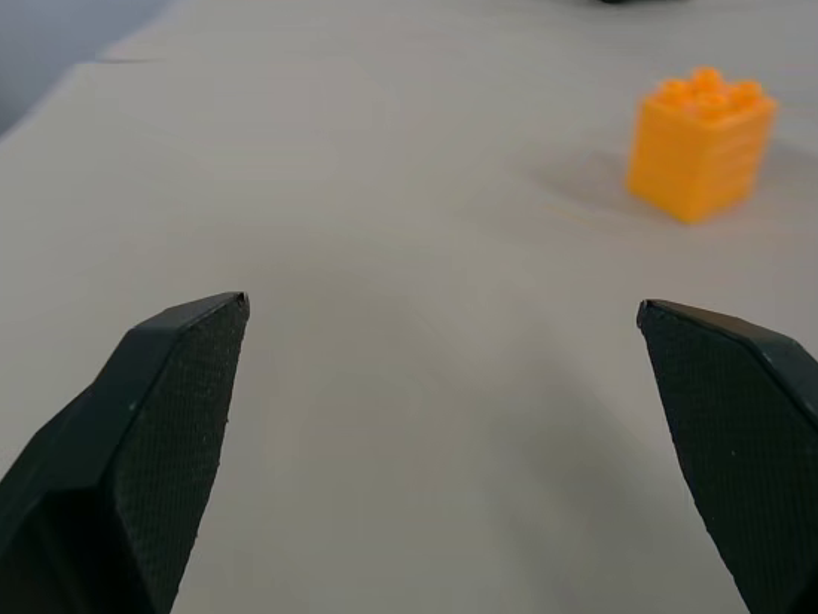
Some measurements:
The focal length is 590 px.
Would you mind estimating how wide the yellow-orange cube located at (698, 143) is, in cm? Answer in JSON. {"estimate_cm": 4.2}
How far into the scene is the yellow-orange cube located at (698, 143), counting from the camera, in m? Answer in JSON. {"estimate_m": 0.188}
